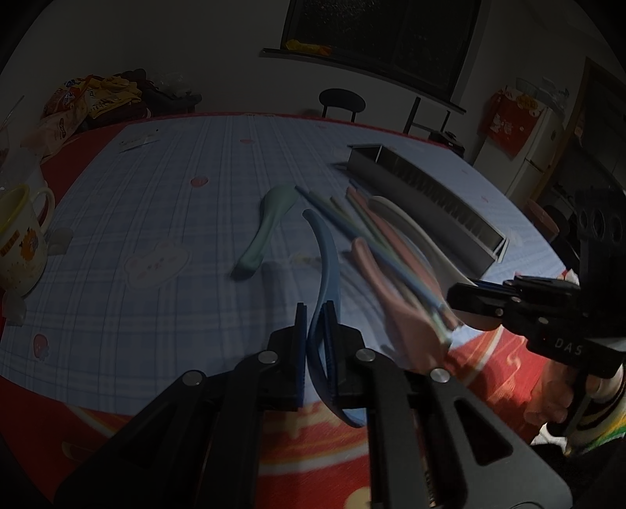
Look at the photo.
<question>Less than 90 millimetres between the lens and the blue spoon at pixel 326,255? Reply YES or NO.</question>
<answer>NO</answer>
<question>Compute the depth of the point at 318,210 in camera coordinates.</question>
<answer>286 millimetres</answer>
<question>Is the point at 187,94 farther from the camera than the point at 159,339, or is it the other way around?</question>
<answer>The point at 187,94</answer>
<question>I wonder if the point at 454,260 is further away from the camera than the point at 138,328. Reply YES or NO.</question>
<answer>YES</answer>
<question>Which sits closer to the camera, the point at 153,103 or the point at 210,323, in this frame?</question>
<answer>The point at 210,323</answer>
